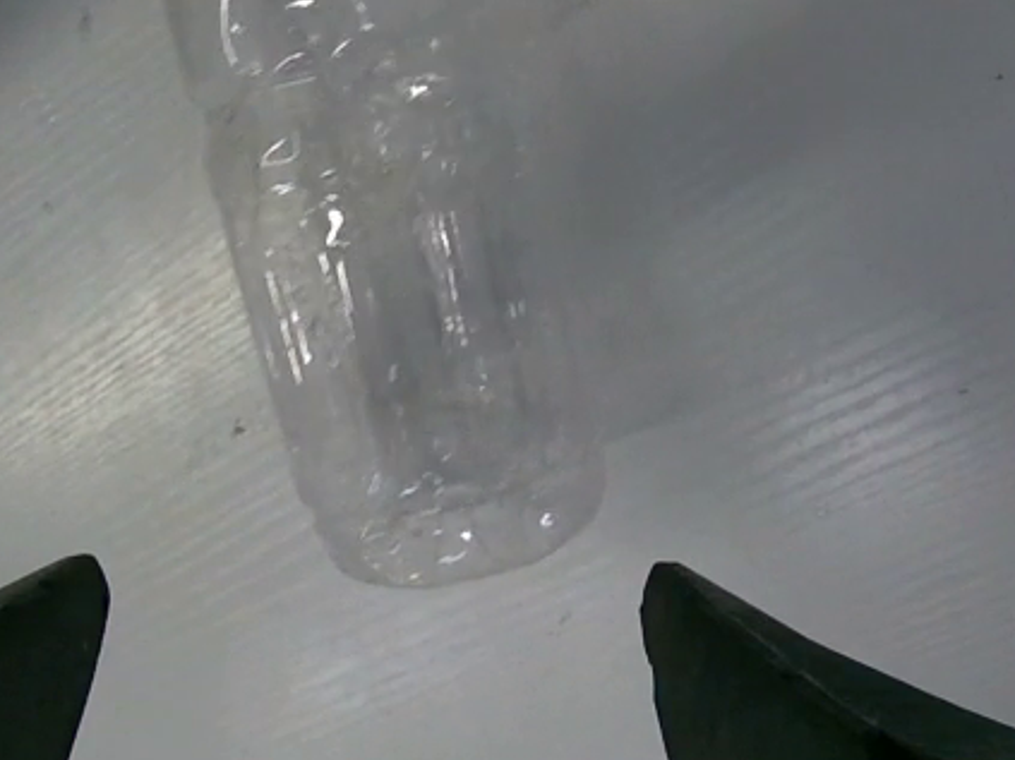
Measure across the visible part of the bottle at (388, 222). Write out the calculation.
Physical size ~ 6.9 cm
Edge pixels: (232, 250), (525, 199)
Size in pixels = sqrt((525 - 232)**2 + (250 - 199)**2) = 297 px
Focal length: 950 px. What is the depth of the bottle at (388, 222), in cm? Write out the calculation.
Depth = focal length * physical size / size in pixels = 950 * 6.9 / 297 = 22.1 cm
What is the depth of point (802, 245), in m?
0.206
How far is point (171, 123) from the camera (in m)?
0.213
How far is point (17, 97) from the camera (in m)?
0.215
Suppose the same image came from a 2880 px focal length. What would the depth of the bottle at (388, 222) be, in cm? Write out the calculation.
Depth = focal length * physical size / size in pixels = 2880 * 6.9 / 297 = 66.9 cm
